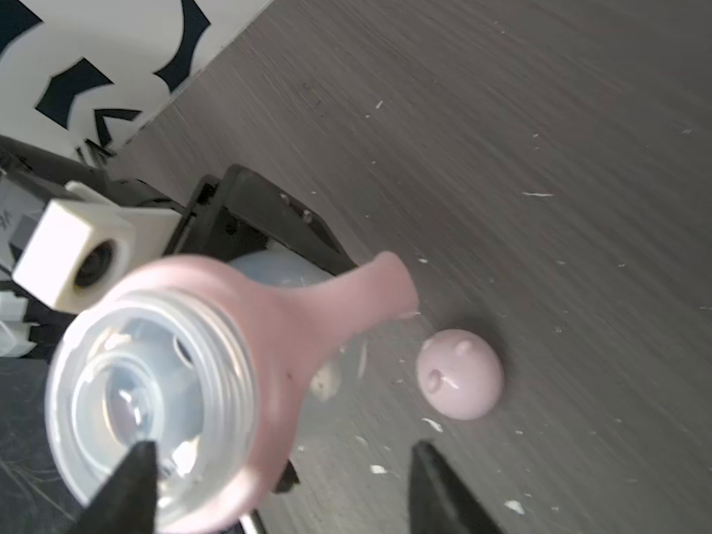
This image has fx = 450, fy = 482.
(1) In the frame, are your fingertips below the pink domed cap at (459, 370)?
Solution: yes
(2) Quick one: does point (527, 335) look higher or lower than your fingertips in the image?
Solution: higher
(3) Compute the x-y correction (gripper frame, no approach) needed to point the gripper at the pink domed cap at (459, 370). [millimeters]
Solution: 128 right, then 173 down
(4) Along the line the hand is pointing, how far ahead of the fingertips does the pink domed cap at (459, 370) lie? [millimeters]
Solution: 195
